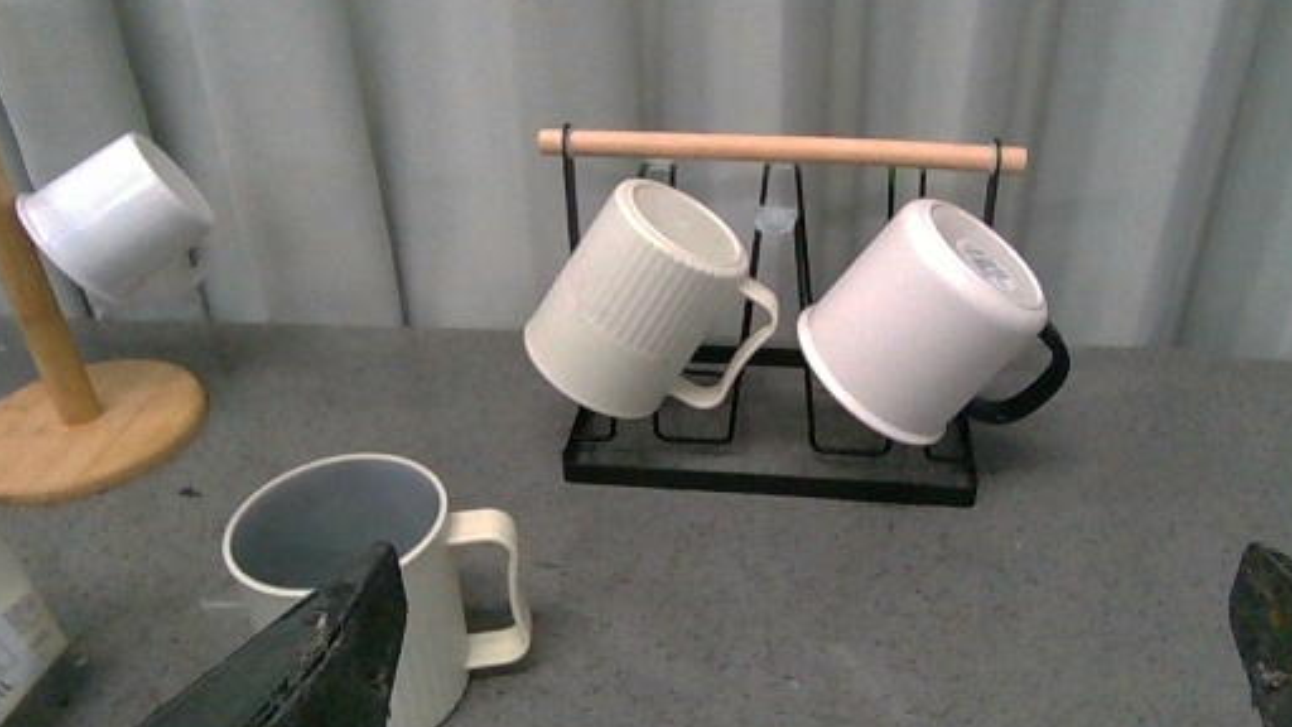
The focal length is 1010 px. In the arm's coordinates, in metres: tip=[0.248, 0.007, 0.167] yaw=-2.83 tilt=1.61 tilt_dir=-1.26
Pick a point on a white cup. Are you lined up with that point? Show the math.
White cup: pixel (934, 306)
Going straight down, the gripper lands: below the image
Offset right in the image ~ 0.086 m
Offset up in the image ~ 0.329 m
Image right, in the arm's axes = (cos(yaw), sin(yaw)) = (cos(-2.83), sin(-2.83)) = (-0.952, -0.307)
Image up, in the arm's axes = (-sin(yaw), cos(yaw)) = (0.307, -0.952)
Move = offset right * image right + offset up * image up = 0.086 * (-0.952, -0.307) + 0.329 * (0.307, -0.952) = (0.019, -0.340) m
Goal = tip + move = (0.248, 0.007) + (0.019, -0.340) = (0.267, -0.333) m
Distance to move = sqrt(0.019**2 + (-0.340)**2) = 0.341 m
Lined up (within 0.02 m)? 0.341 >= 0.02, so no
